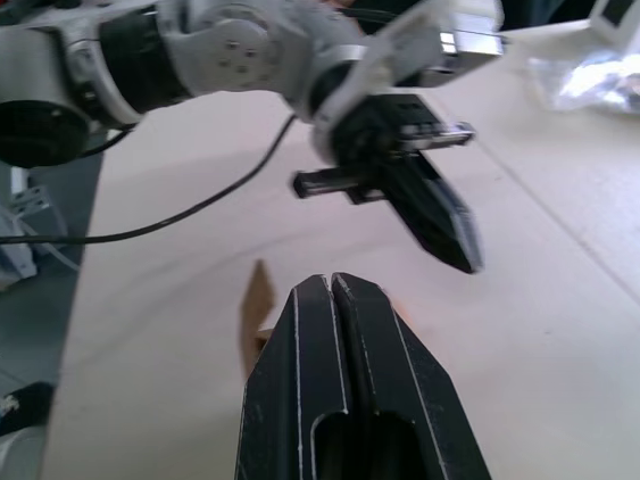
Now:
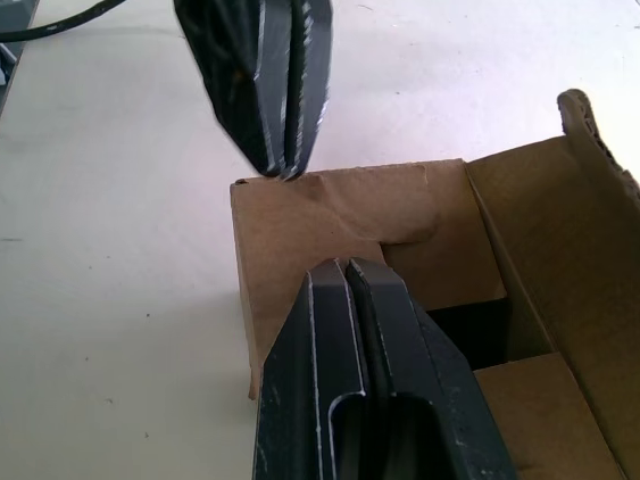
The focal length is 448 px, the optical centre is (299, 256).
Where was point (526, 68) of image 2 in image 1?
hidden
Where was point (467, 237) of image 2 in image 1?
hidden
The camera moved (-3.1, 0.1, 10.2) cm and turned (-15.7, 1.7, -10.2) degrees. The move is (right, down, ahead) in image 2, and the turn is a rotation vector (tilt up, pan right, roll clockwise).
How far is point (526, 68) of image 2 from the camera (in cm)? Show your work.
In image 1: hidden, so can't triangulate
Estimated depth ≈ 25.0 cm
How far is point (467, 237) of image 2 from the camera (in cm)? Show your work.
In image 1: hidden, so can't triangulate
Estimated depth ≈ 11.7 cm
